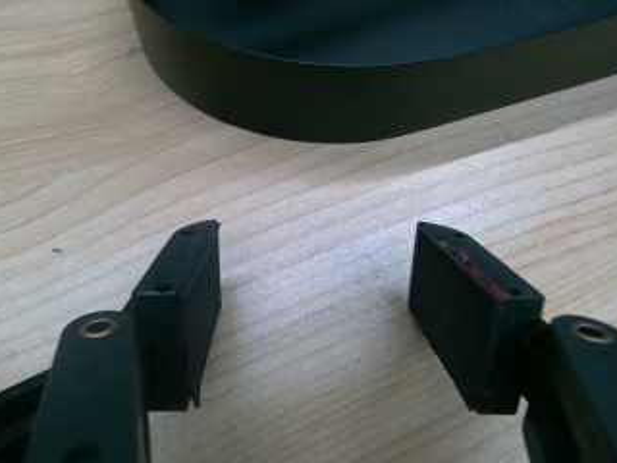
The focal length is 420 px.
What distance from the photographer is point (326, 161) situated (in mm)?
133

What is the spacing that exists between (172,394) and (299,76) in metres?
0.086

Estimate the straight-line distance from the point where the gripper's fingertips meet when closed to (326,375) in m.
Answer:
0.030

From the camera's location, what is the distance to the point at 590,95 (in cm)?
15.6

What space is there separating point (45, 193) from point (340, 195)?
8.9cm

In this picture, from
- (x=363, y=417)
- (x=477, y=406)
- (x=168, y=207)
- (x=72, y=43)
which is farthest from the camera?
(x=72, y=43)

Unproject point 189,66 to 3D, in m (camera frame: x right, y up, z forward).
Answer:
(-0.037, 0.051, 0.126)

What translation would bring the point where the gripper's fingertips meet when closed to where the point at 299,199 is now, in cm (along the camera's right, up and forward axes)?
(-0.3, 1.7, 1.1)

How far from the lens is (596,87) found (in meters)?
0.159

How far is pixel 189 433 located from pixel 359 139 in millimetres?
97

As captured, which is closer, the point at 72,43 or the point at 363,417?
the point at 363,417

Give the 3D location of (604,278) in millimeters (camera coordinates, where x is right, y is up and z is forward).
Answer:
(79, -13, 118)

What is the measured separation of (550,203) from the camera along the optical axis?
0.427 ft

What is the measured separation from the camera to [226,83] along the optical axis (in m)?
0.124

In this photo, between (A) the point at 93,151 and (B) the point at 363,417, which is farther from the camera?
(A) the point at 93,151

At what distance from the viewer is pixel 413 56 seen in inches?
6.23

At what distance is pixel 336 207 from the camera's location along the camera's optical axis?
12.4 centimetres

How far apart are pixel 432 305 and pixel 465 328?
0.036 feet

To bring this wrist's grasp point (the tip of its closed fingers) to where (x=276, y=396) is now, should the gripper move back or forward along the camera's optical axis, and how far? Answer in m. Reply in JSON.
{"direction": "back", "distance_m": 0.018}

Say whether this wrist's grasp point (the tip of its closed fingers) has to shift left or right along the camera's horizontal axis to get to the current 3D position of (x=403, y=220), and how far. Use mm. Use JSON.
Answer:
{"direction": "right", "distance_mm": 27}

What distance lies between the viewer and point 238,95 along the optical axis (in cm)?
12.6

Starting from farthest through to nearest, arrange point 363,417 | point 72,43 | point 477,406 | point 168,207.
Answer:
point 72,43, point 168,207, point 363,417, point 477,406

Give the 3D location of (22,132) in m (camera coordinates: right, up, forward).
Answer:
(-0.095, 0.033, 0.132)

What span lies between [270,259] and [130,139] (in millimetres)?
64

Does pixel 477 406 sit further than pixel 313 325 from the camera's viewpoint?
No

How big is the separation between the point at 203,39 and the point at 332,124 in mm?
44

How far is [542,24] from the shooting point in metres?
0.174
